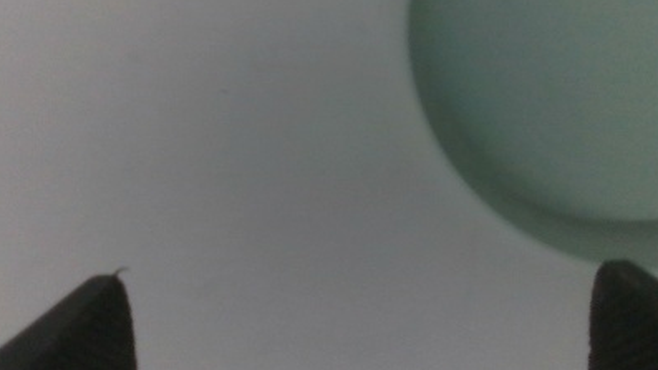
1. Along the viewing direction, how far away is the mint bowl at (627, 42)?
It's 30.5 centimeters away.
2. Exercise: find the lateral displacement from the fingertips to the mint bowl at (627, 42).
Estimate: 11.4 centimeters to the right.
